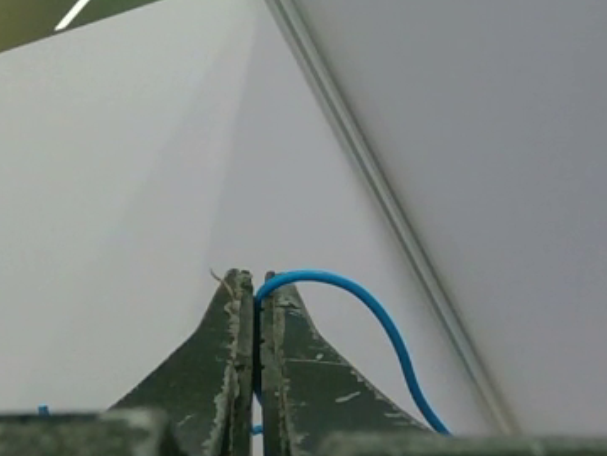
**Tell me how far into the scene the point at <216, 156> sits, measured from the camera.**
Approximately 94 cm.

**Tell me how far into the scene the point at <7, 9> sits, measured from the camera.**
Approximately 320 cm.

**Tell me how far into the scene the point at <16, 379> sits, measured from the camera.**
Approximately 72 cm.

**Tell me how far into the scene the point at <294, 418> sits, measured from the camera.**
Approximately 8 cm.

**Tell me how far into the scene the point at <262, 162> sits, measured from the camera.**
Approximately 99 cm.

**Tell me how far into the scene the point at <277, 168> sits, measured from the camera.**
Approximately 100 cm.

